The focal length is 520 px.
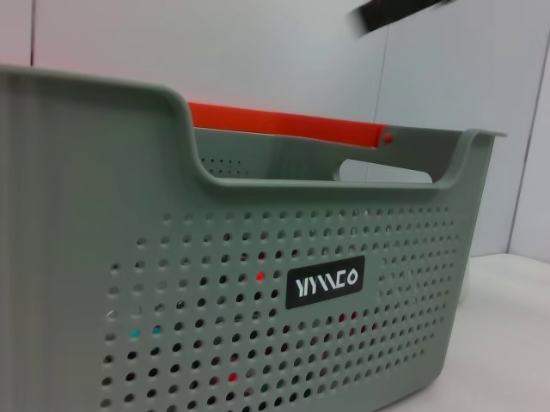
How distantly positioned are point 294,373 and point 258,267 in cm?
7.0

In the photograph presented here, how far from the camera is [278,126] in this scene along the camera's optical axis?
557 mm

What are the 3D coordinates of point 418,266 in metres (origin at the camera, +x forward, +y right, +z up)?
(0.338, 0.096, -0.037)

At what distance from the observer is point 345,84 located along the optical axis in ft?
2.02

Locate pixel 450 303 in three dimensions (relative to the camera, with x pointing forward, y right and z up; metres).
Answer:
(0.380, 0.131, -0.068)

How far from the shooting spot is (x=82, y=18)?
17.13 inches

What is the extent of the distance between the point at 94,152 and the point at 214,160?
0.32 m

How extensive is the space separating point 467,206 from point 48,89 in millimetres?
281

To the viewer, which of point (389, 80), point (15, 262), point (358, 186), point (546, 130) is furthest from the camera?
point (546, 130)

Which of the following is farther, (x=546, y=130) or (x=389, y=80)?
(x=546, y=130)

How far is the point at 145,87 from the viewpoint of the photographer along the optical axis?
0.653ft

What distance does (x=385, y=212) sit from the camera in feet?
0.99

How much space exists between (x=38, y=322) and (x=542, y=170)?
2.819ft

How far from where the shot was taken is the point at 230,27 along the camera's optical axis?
51.6cm

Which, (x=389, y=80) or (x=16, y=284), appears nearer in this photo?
(x=16, y=284)

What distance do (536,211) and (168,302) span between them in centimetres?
81.0

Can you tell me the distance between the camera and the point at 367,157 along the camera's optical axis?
0.50 metres

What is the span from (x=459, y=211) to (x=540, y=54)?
0.61 m

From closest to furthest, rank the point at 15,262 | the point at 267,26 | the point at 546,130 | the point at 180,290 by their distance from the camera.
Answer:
1. the point at 15,262
2. the point at 180,290
3. the point at 267,26
4. the point at 546,130

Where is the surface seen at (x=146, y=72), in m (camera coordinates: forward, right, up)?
(0.477, -0.112, 0.125)

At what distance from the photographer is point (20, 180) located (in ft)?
0.62

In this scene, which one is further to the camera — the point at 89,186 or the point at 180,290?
the point at 180,290

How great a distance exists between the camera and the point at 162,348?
234mm
